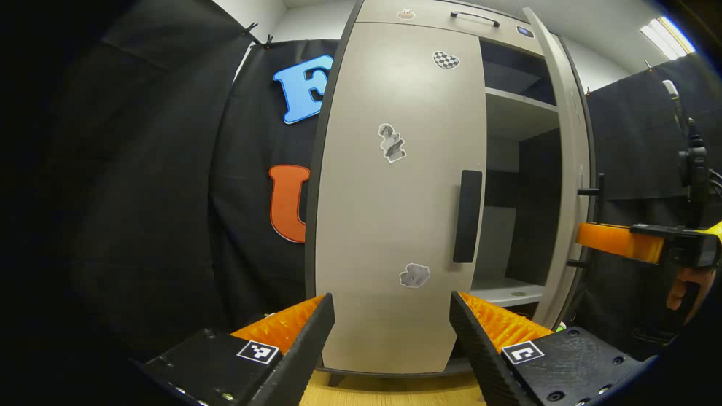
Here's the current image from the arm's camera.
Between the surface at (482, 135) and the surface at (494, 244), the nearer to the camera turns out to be the surface at (482, 135).
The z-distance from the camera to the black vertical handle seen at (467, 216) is 280 mm.
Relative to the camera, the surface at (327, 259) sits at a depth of 329 mm.
